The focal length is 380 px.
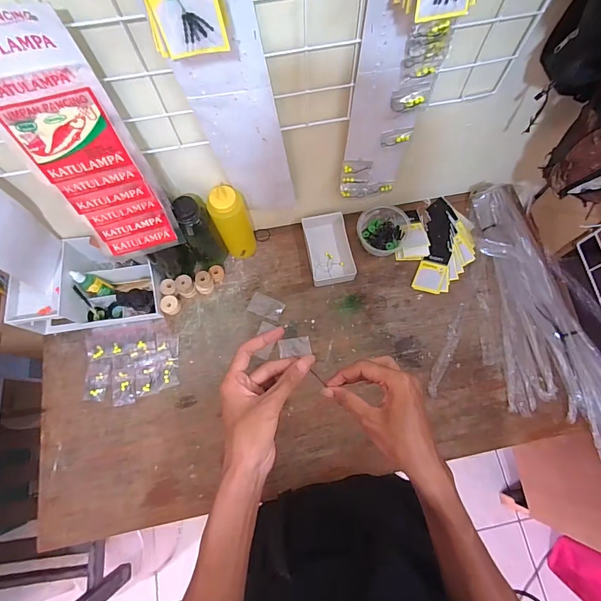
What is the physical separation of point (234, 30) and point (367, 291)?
0.490 m

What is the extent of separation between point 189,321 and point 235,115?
40.5 cm

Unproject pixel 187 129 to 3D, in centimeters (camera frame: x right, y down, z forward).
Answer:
(-15.0, -22.7, 49.5)

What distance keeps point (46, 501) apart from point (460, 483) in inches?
49.47

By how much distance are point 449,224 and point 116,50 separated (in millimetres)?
626

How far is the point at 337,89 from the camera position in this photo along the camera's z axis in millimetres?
473

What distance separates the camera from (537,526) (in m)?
1.234

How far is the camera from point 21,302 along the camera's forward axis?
672 millimetres

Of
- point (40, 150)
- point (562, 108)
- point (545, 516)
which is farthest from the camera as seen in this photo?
point (545, 516)

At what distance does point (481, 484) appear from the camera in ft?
4.362

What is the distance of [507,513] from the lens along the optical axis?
1274 millimetres

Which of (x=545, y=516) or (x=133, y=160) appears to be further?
(x=545, y=516)

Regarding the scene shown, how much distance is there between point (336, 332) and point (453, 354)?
0.716 feet

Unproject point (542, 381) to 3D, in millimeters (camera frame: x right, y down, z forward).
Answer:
(432, 143, 674)

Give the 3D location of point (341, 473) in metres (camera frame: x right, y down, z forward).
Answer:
(0.068, 0.286, 0.646)

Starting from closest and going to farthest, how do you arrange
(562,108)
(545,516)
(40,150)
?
(40,150) < (562,108) < (545,516)

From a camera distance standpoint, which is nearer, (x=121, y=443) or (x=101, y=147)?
(x=101, y=147)

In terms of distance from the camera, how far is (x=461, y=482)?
4.472 ft

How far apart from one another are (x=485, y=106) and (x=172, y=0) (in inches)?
18.31

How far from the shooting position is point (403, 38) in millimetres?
397

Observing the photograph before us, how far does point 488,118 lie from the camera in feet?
1.915

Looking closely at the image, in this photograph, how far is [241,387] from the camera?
408 millimetres

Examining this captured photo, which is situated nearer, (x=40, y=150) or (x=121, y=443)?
(x=40, y=150)
